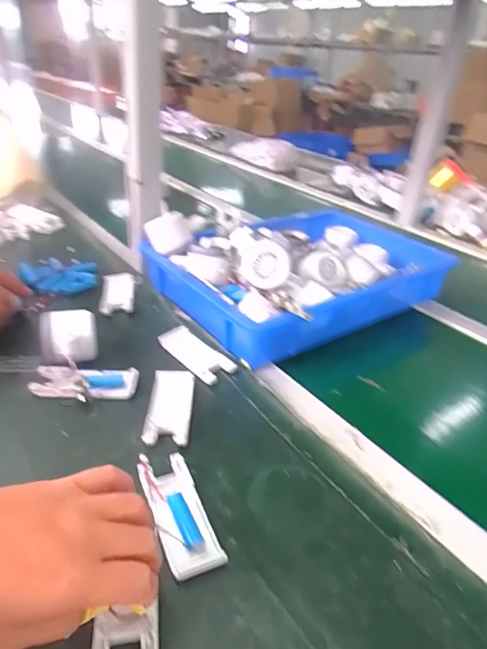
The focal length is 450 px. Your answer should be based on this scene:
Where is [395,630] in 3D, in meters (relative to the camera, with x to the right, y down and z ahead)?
(0.105, 0.211, 0.309)

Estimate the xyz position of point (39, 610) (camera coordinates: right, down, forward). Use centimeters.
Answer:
(-10.2, 14.4, 22.4)

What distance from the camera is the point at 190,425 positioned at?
448mm

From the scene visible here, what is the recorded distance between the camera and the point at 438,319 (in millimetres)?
689

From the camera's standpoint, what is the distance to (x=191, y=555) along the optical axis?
330mm

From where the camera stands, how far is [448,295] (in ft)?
3.114

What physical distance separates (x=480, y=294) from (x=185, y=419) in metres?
0.743

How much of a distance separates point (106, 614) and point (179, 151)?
1.567 m

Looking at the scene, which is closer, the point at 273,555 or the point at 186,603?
the point at 186,603

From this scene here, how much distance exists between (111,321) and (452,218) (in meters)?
0.817

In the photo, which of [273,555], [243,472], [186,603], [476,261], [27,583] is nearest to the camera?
[27,583]

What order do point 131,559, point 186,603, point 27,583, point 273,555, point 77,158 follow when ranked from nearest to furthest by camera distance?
point 27,583, point 131,559, point 186,603, point 273,555, point 77,158

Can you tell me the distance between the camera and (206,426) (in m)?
0.452

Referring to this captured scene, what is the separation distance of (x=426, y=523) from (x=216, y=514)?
0.177 m

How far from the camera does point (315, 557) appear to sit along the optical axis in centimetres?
34.7

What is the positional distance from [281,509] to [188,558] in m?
0.090

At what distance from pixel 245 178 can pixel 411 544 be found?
1.371 m

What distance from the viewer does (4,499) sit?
247mm

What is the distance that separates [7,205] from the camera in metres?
0.855

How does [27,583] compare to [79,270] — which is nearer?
[27,583]

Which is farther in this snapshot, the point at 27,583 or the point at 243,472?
the point at 243,472

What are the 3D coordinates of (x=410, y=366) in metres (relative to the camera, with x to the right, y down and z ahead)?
(0.263, 0.066, 0.705)

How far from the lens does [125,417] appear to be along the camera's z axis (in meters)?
0.458
